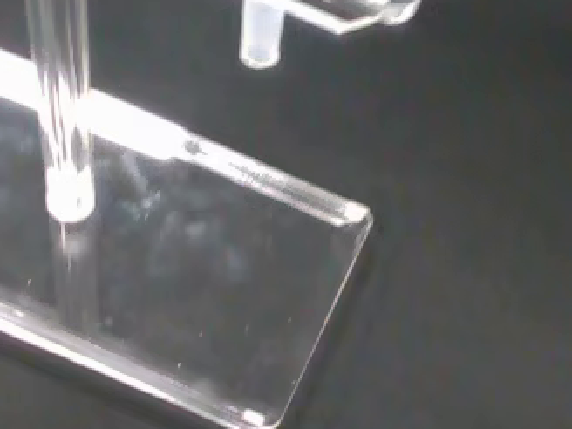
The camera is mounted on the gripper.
> How far is the base plate @ (225,299) from where the picture was taken (inches)?
14.6 inches
> Report the point-to-point distance between the base plate @ (225,299) and the spot at (332,208). Give it in inches.
2.2 inches
> Looking at this photo, what's the depth of the spot at (375,325) (inches)?
14.8 inches
> What's the camera's distance to the spot at (332,208) (inches)?
15.6 inches
> Determine the distance from the spot at (370,250) to the spot at (220,170). Give it in inches.
2.5 inches
> Camera distance of the spot at (220,170) (inches)?
15.7 inches
